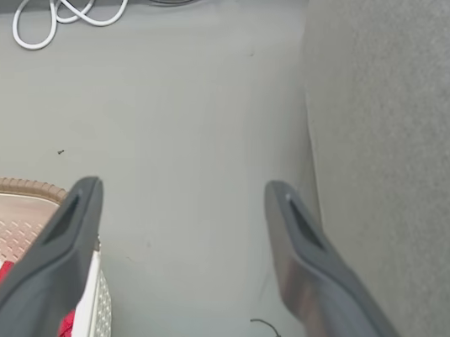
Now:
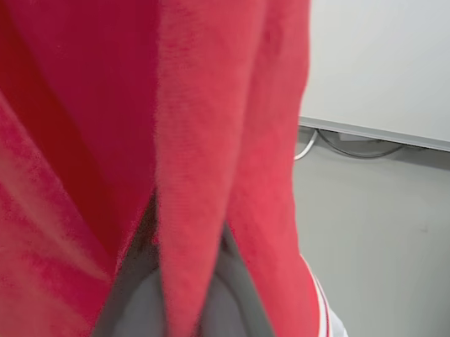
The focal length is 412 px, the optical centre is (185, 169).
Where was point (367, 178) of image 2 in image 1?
[190, 22]
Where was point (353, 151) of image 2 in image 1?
[173, 0]
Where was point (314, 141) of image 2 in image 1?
out of view
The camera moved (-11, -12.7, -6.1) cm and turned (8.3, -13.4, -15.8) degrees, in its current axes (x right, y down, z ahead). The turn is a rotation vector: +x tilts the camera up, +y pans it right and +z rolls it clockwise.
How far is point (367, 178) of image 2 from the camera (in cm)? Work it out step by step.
Match in image 1: (190, 22)
Lens distortion: small
Corrected for the turn = (190, 22) rotated by (-8.3, 13.4, 15.8) degrees = (318, 102)
Shift in y = 102 - 178 = -76 px
Pixels from centre = 102 - 169 = -67 px
Depth = (focal length * move down - pixels from centre * move ahead) / shift = (412 * (-12.7) - (-67) * (-6.1)) / (-76) = (-5232.4 - 408.7) / (-76) = -5641.1 / (-76) = 74.2 cm
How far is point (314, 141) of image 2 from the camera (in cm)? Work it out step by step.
Match in image 1: out of view, so can't triangulate
Depth: about 80.2 cm
